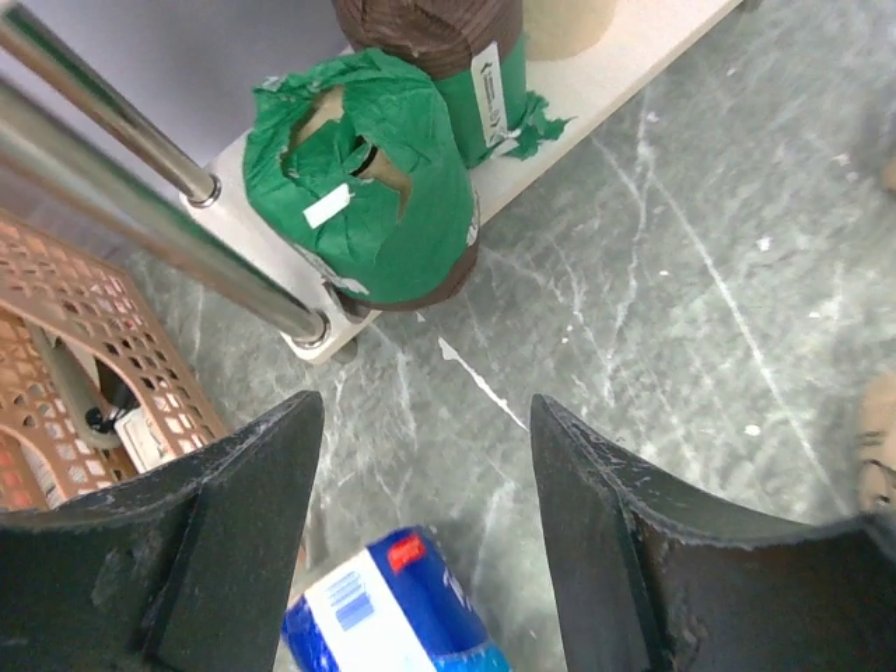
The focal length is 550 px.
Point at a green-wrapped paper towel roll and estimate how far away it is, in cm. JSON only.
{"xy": [356, 174], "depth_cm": 28.2}
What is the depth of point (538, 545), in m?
0.390
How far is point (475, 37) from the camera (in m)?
0.296
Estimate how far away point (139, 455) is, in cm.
42.5
